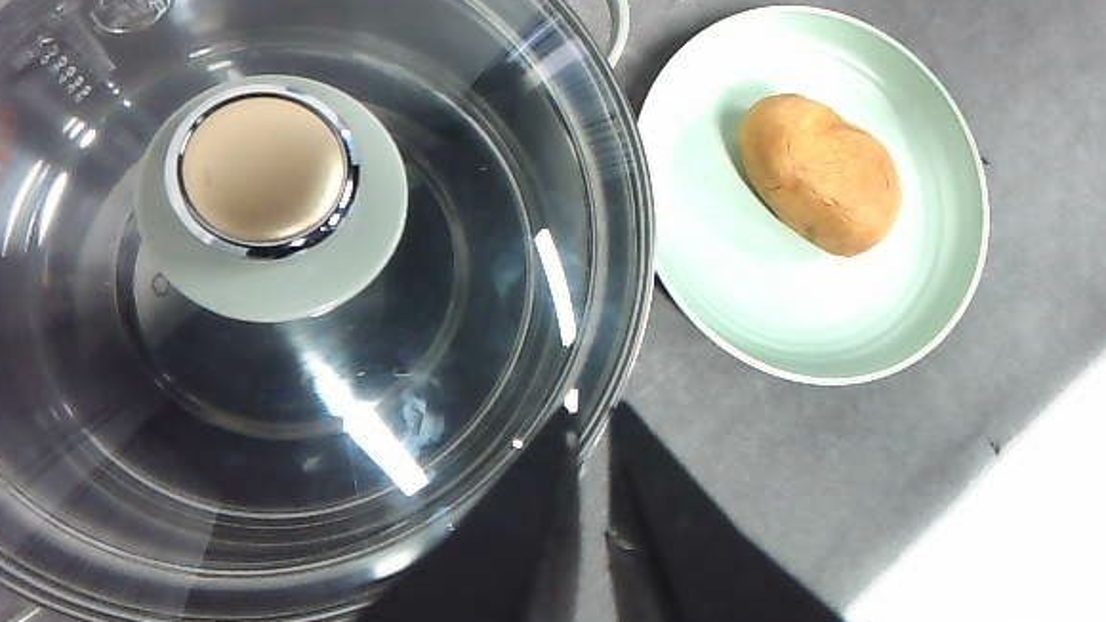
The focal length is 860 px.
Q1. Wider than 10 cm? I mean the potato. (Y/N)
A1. N

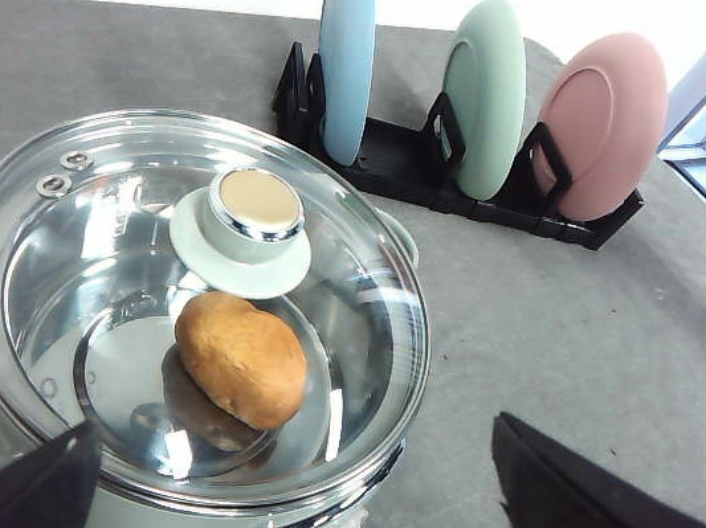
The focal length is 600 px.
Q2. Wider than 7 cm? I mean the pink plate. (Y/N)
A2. Y

